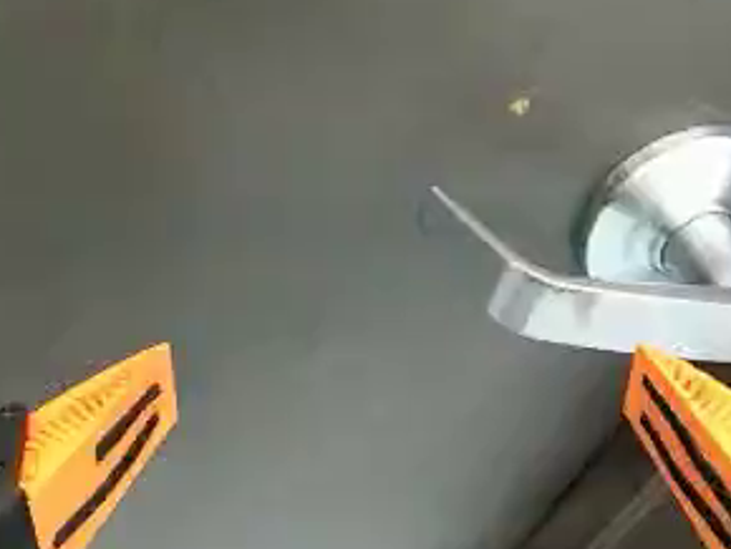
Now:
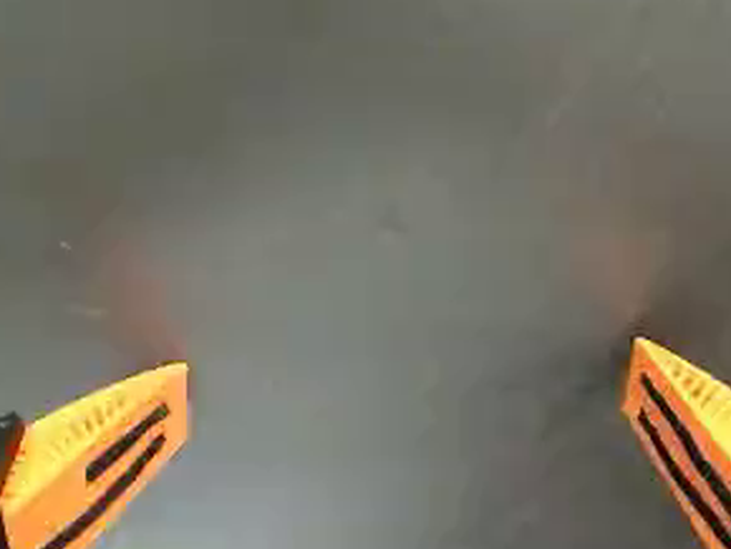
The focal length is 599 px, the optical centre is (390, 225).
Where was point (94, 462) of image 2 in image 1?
moved
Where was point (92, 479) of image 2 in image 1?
moved
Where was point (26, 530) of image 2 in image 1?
moved
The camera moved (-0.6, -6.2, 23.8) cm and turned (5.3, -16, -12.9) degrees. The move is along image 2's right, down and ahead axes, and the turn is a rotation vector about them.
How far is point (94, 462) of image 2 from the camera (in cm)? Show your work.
Same point in image 1: it moved, so can't triangulate
Depth ≈ 13.9 cm
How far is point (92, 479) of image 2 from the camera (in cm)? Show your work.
Same point in image 1: it moved, so can't triangulate
Depth ≈ 14.0 cm
